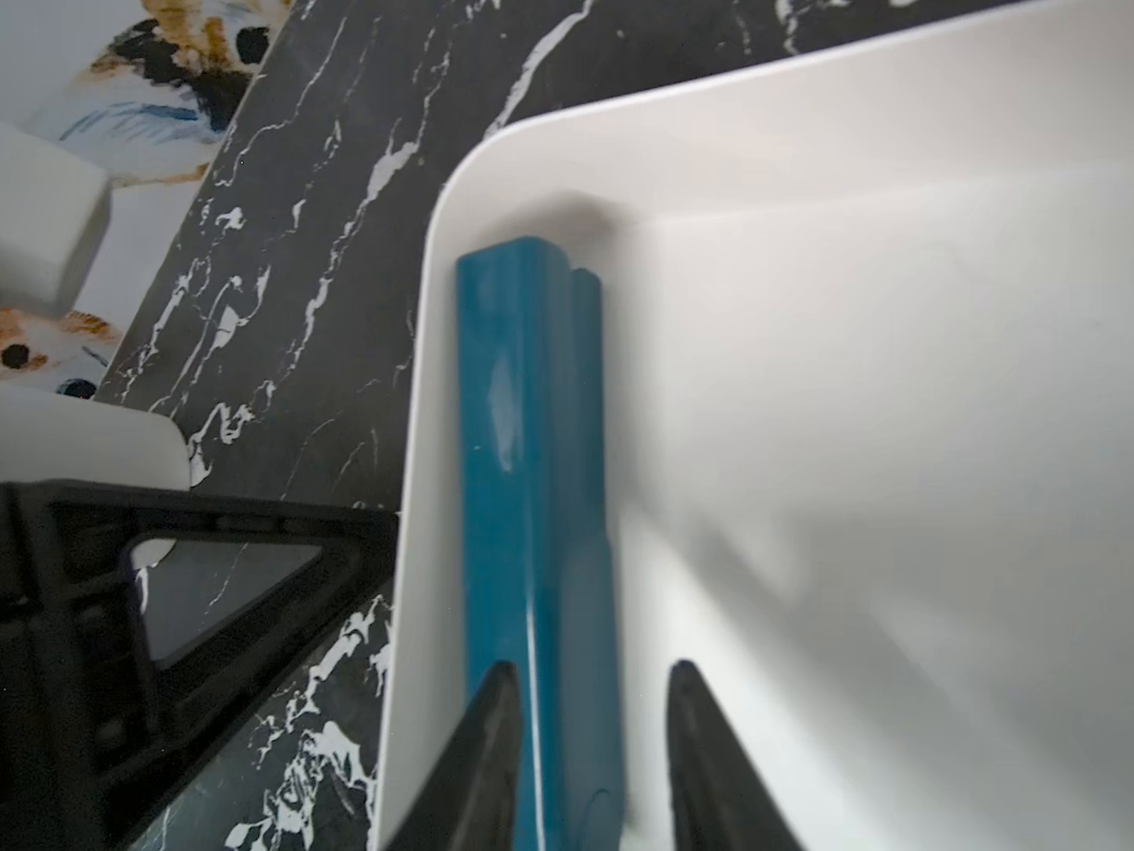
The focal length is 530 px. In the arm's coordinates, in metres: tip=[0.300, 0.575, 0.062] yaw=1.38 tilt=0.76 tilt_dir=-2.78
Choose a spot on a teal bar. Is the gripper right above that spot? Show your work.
Teal bar: at (531, 440)
Going straight down, the gripper lands at: (603, 685)
Gap right in the image ≈ -0.022 m
Gap up in the image ≈ 0.042 m
Image right, in the arm's axes = (cos(yaw), sin(yaw)) = (cos(1.38), sin(1.38)) = (0.190, 0.982)
Image up, in the arm's axes = (-sin(yaw), cos(yaw)) = (-0.982, 0.190)
Move = gap right · image right + gap up · image up = -0.022 · (0.190, 0.982) + 0.042 · (-0.982, 0.190) = (-0.045, -0.014) m
Target = tip + move = (0.300, 0.575) + (-0.045, -0.014) = (0.255, 0.561) m
Length of the move = √((-0.045)² + (-0.014)²) = 0.047 m
Lined up (within 0.02 m)? 0.047 ≥ 0.02, so no
